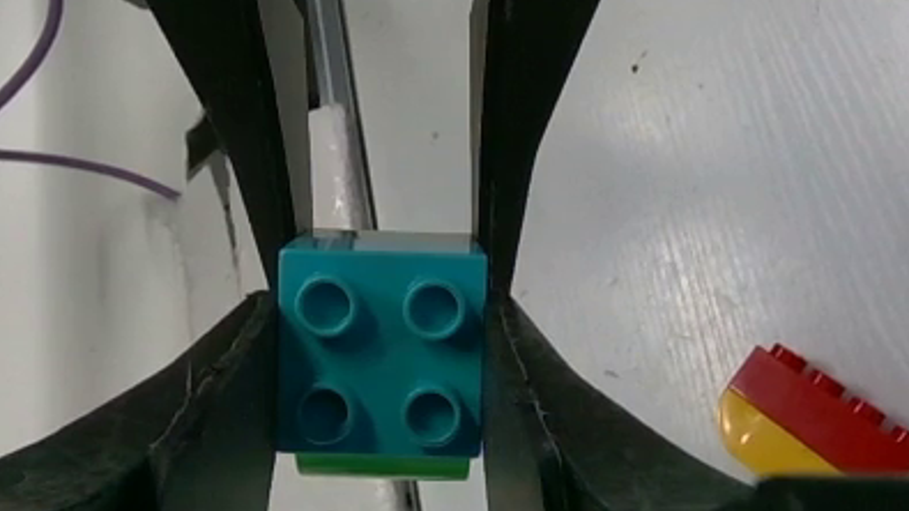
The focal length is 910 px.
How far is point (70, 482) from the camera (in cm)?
7.4
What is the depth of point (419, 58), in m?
0.507
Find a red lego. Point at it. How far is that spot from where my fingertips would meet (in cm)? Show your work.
Where the fingertips would meet: pixel (381, 313), depth ≈ 14.9 cm
Red lego: pixel (801, 399), depth ≈ 31.6 cm
Forward = object depth − fingertip depth = 31.6 − 14.9 = 16.7 cm
Right of the fingertips ≈ 14.2 cm
Down from the fingertips ≈ 5.1 cm
Straight-line distance = √(forward² + right² + down²) = √(16.7² + 14.2² + 5.1²) = 22.5 cm
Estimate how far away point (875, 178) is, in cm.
35.1
